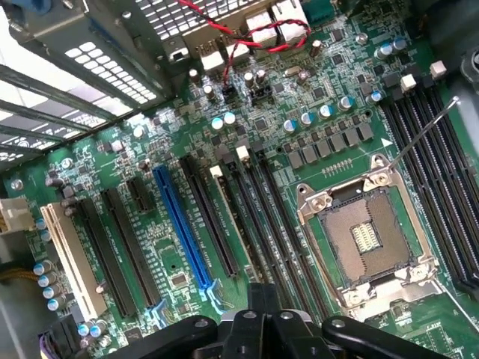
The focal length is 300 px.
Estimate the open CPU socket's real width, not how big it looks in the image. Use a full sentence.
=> Edge to edge, the open CPU socket spans 7.7 cm.
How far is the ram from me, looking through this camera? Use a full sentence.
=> Along the camera's viewing axis, the ram is 20.6 cm out.
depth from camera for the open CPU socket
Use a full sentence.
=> The depth of the open CPU socket is 20.5 cm.
